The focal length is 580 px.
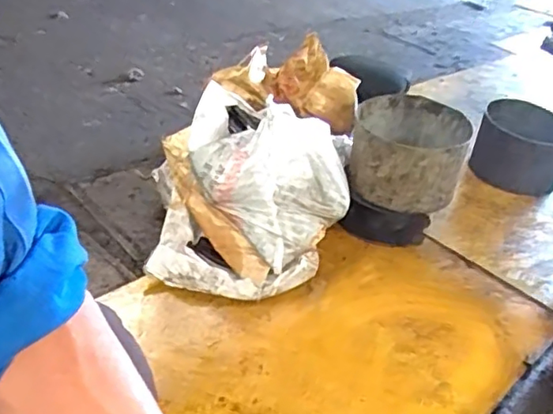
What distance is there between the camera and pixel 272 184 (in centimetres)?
131.3

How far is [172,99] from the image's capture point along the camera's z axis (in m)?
1.994

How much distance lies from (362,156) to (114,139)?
0.781 meters

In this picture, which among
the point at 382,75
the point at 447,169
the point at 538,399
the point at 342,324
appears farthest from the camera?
the point at 382,75

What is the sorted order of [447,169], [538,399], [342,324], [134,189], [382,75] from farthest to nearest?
[382,75] → [134,189] → [447,169] → [342,324] → [538,399]

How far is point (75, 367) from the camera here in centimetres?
34.8

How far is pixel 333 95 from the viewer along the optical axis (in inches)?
61.27

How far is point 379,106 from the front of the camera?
153.0 centimetres

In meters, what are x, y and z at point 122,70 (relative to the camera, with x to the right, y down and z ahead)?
(-0.555, -0.489, 2.094)

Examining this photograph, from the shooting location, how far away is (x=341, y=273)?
1.399 metres

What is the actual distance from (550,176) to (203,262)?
1.085 meters

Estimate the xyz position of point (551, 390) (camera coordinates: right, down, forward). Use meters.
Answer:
(0.523, 0.350, 1.111)

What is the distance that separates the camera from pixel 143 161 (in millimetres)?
1655

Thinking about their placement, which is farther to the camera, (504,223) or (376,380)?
(504,223)

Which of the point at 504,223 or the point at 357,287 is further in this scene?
the point at 504,223

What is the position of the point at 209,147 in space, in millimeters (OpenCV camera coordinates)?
(-153, -137, 1340)

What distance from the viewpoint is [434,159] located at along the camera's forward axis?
1366 millimetres

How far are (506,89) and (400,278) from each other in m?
1.413

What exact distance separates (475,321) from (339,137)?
569 millimetres

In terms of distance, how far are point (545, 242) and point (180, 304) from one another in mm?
1010

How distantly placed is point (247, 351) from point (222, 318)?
101 mm

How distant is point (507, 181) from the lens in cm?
178.6

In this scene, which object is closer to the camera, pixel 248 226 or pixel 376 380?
pixel 376 380
